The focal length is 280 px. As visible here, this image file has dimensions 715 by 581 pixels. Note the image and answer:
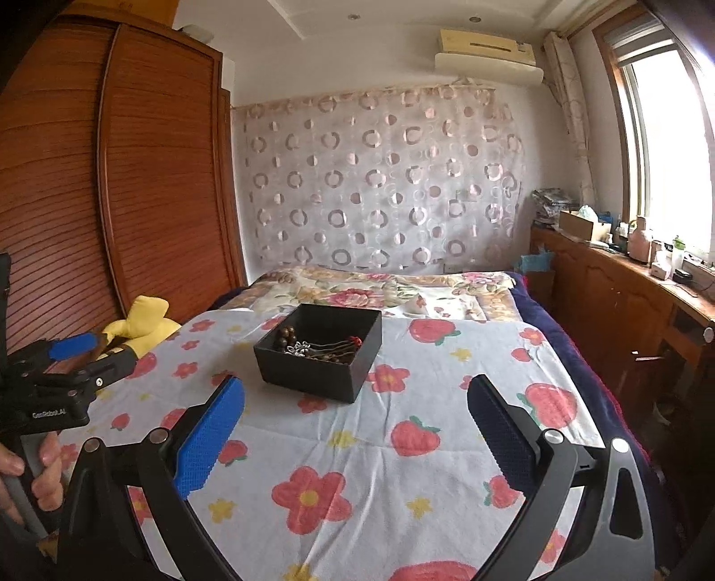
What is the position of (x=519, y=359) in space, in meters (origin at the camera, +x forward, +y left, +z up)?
(0.335, -0.230, -0.082)

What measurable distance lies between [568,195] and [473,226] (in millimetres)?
921

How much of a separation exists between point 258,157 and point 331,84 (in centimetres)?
87.8

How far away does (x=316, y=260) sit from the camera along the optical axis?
230.1cm

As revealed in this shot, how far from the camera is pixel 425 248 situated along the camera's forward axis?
83.58 inches

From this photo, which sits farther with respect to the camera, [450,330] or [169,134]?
[169,134]

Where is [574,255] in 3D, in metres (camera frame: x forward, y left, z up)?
(1.295, -1.351, 0.283)

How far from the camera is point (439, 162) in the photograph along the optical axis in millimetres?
1827

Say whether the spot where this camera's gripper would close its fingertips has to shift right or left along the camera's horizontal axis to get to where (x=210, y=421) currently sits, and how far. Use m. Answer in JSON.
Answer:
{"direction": "left", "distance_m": 0.050}

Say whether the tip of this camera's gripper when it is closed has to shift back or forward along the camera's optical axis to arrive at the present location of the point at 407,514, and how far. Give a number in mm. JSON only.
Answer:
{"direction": "forward", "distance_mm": 39}

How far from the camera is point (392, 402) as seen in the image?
0.294 m

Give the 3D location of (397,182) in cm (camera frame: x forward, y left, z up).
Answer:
(195.1, -31.3, 90.7)

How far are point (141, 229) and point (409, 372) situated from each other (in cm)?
103.3

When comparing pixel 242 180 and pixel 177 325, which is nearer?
pixel 177 325

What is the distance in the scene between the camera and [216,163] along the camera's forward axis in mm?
1149

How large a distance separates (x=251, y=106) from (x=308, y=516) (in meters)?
2.646

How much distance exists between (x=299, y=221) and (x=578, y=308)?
2.153m

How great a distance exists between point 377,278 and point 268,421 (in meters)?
1.264

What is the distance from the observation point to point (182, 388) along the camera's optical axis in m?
0.319

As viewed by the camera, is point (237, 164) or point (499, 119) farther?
point (237, 164)

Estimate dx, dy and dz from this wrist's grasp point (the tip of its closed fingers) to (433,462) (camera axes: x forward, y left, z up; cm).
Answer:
(8.5, -7.0, -11.1)

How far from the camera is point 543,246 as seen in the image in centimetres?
169.3

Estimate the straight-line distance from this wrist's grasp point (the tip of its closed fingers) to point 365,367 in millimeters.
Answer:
206

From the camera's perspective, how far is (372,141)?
184.7 centimetres

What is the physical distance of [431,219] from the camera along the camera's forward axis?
6.639ft

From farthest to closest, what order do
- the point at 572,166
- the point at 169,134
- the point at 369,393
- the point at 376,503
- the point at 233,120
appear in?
the point at 233,120
the point at 572,166
the point at 169,134
the point at 369,393
the point at 376,503

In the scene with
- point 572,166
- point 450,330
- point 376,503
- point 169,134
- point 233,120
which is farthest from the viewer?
point 233,120
